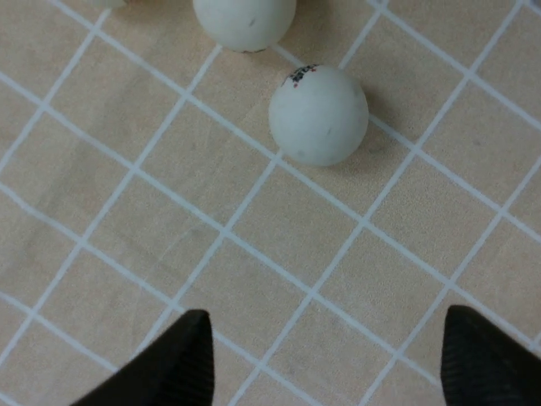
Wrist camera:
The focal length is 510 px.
estimated depth of point (224, 104): 22.7 cm
point (224, 104) distance from point (264, 91): 1.8 cm
point (1, 348) z-depth: 23.9 cm
camera distance point (77, 88) minus point (141, 356): 13.5 cm
point (523, 317) camera range: 22.6 cm
point (536, 98) camera depth: 22.0 cm
